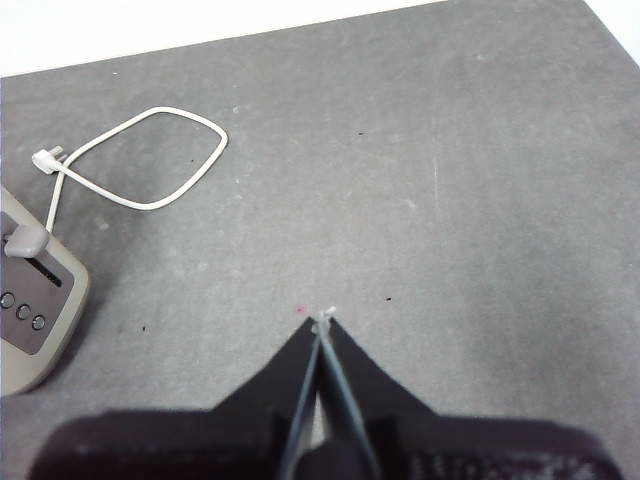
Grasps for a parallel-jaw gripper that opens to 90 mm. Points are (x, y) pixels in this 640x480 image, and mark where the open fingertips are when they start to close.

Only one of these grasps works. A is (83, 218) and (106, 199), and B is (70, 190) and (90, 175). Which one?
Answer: B

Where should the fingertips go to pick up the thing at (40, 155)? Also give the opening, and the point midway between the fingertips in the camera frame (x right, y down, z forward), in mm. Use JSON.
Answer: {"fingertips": [[76, 192], [95, 178]], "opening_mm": 28, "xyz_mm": [-308, -67, 577]}

